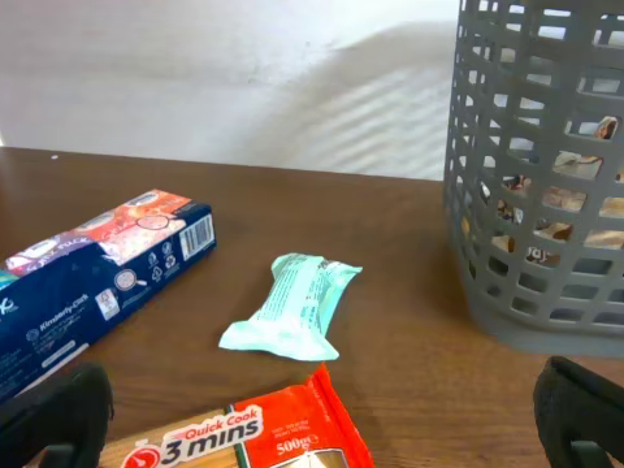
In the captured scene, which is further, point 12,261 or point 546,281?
point 12,261

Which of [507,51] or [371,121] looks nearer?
[507,51]

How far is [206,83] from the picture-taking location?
570 mm

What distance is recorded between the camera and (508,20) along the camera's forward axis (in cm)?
23.6

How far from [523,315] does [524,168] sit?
115 millimetres

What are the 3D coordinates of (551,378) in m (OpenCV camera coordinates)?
(0.052, 0.031, 0.088)

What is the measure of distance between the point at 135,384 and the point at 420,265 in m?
0.273

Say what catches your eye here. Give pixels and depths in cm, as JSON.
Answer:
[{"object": "blue Kleenex pack", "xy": [46, 306], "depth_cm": 28.9}, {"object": "pale teal bar wrapper", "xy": [293, 306], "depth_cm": 31.3}]

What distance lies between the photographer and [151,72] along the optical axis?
57.1cm

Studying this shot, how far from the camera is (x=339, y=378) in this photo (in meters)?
0.302

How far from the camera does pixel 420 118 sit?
558mm

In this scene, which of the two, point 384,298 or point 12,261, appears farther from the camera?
point 384,298

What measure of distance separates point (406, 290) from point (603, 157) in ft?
0.684

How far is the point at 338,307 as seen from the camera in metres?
0.368

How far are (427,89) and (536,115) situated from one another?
0.328 meters

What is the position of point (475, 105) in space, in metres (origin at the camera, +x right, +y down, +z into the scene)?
(0.122, -0.095, 0.309)

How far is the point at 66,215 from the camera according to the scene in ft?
1.607

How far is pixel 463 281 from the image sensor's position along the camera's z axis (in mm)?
376
